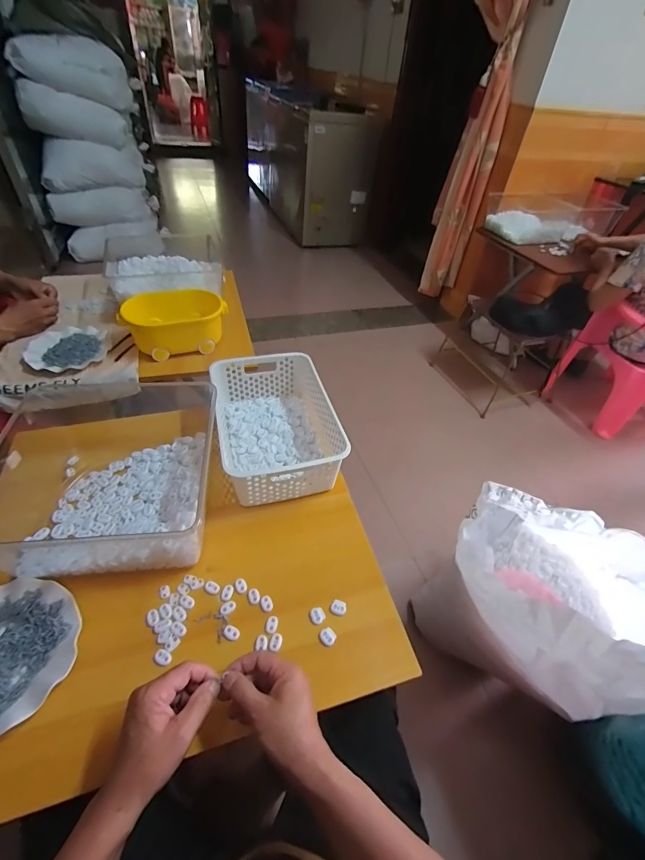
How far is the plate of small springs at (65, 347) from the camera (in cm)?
92.2
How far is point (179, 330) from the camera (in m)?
0.906
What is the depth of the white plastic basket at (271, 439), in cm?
72.8
